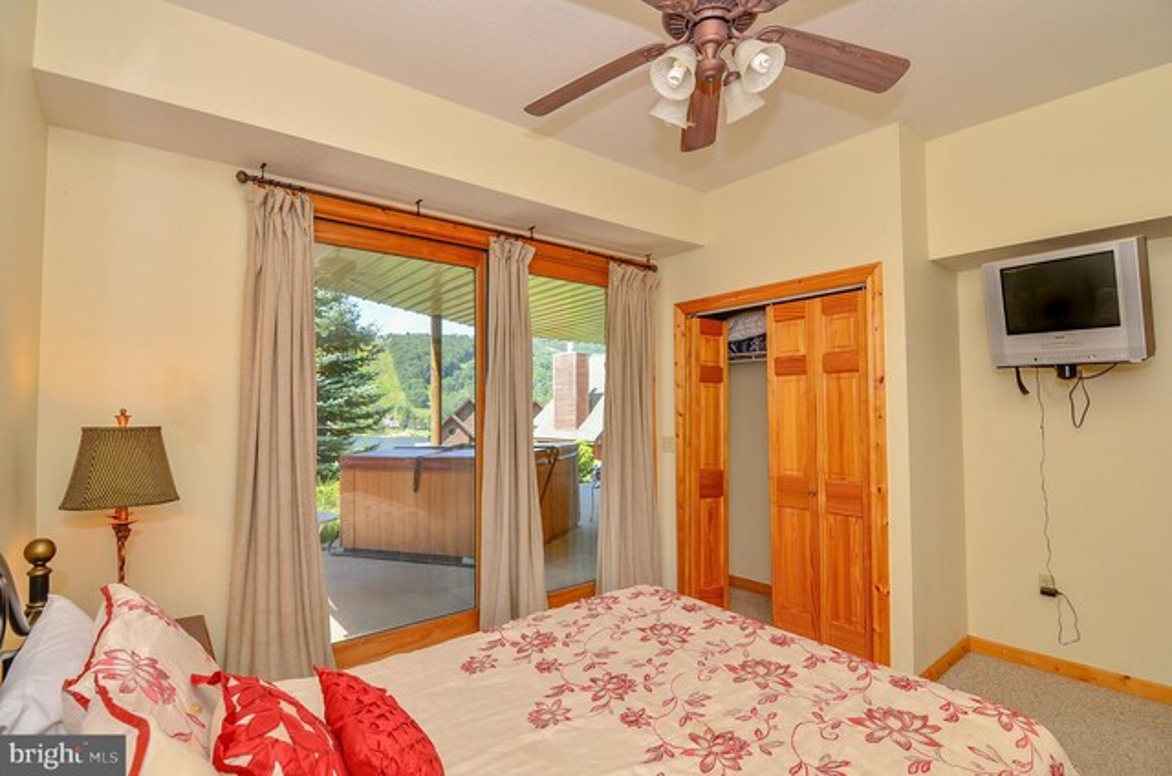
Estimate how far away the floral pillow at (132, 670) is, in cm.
106.8
